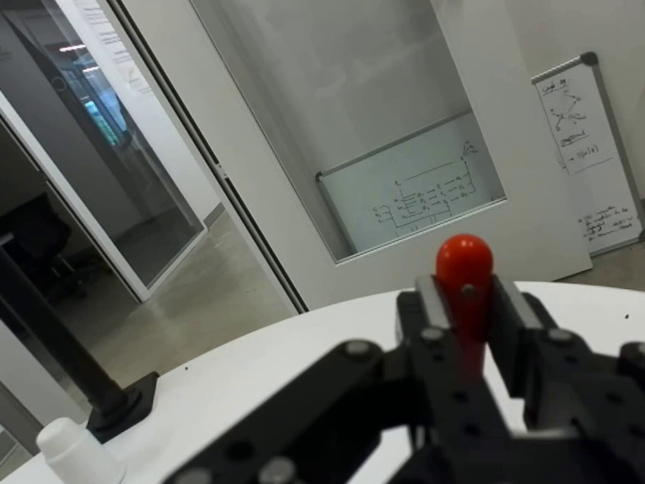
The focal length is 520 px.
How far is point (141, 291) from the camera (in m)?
3.607
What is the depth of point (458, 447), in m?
0.085
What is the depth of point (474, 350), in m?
0.164
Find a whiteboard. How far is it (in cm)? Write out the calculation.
Pixel: (588, 148)
Edge pixels: (563, 64), (619, 246)
Size in the image = sqrt((619 - 563)^2 + (246 - 64)^2) = 190 px
Actual size: about 61.8 cm
Depth = focal length * actual size / size in the image = 520 * 61.8 / 190 = 169.1 cm
